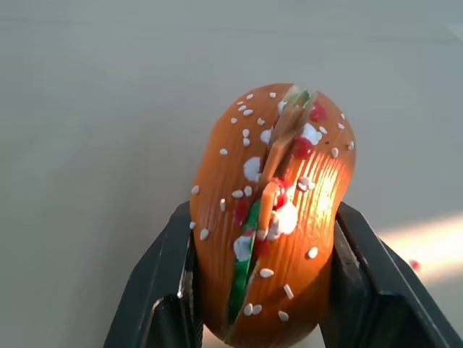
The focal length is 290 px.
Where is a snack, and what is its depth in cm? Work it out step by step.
Position in the image: (275, 170)
Edges: (190, 201), (333, 229)
Span in the image = sqrt((333 - 190)^2 + (229 - 201)^2) = 146 px
Actual span: about 3.4 cm
Depth = focal length * actual span / span in the image = 290 * 3.4 / 146 = 6.8 cm
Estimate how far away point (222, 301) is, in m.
0.062
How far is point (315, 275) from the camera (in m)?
0.061
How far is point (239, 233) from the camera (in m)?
0.061
